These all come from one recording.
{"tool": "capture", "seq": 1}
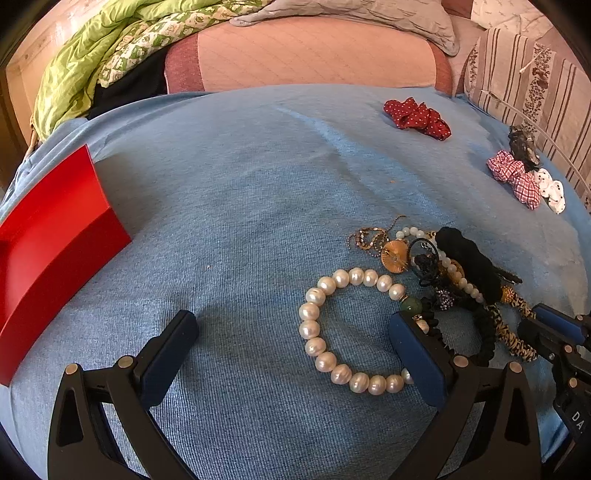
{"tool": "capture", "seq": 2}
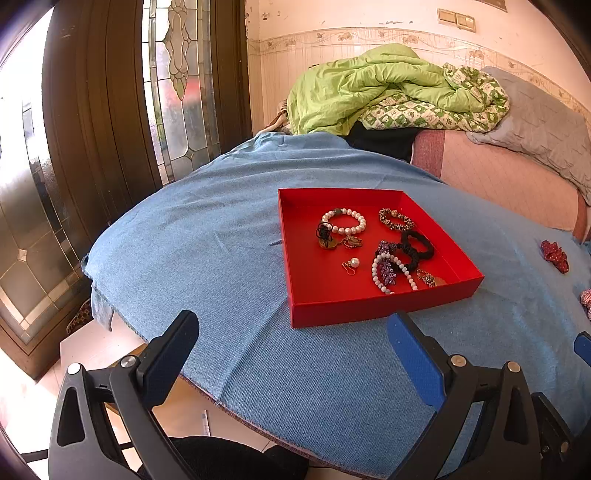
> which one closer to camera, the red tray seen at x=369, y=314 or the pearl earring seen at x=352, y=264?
The red tray
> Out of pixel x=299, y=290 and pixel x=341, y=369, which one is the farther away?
Pixel x=299, y=290
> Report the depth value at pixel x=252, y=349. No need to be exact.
190 mm
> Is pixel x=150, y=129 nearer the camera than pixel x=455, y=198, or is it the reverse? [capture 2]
Pixel x=455, y=198
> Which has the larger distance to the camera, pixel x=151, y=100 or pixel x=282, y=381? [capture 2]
Pixel x=151, y=100
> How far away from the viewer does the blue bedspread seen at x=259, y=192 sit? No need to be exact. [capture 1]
168 mm
